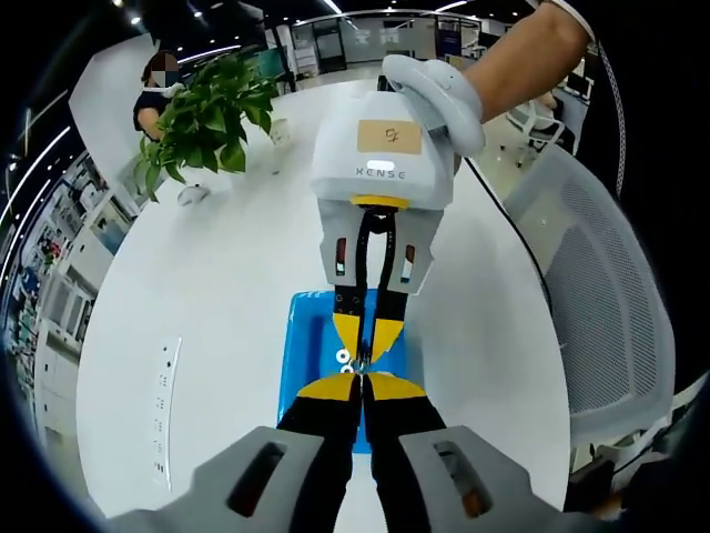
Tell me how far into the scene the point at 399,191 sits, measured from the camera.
I'd say 87 mm.
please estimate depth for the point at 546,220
Approximately 306 mm.
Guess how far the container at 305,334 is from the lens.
267 mm or so.
